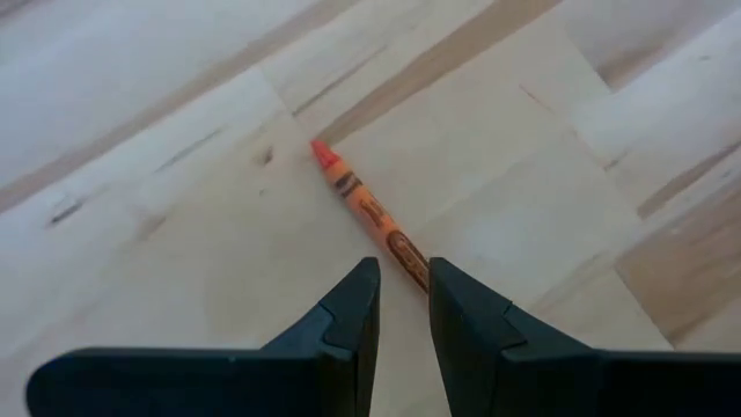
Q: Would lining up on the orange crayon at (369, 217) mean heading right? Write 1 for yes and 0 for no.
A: 0
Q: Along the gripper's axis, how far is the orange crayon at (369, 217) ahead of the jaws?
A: ~1.2 in.
